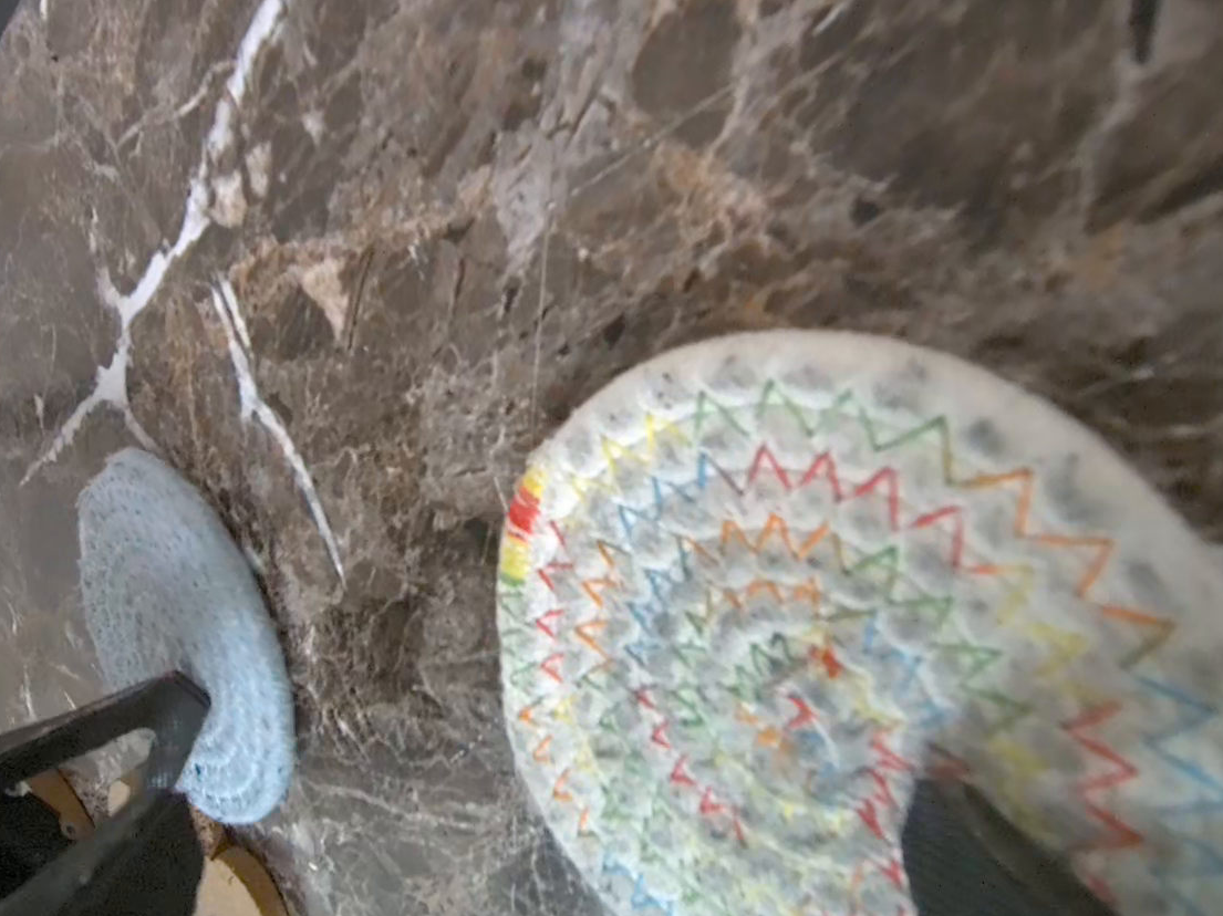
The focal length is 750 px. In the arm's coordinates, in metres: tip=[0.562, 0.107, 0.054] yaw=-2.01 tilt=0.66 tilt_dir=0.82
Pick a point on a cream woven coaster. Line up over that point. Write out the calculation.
Cream woven coaster: pixel (871, 684)
Spot straight below the gripper: (649, 706)
Gap right in the image ≈ 0.031 m
Gap up in the image ≈ 0.017 m
Image right, in the arm's axes = (cos(yaw), sin(yaw)) = (cos(-2.01), sin(-2.01)) = (-0.425, -0.905)
Image up, in the arm's axes = (-sin(yaw), cos(yaw)) = (0.905, -0.425)
Move = gap right × image right + gap up × image up = 0.031 × (-0.425, -0.905) + 0.017 × (0.905, -0.425) = (0.002, -0.035) m
Goal = tip + move = (0.562, 0.107) + (0.002, -0.035) = (0.564, 0.072) m
Length of the move = √(0.002² + (-0.035)²) = 0.035 m
Lined up to begin with (within 0.02 m)? 0.035 ≥ 0.02, so no
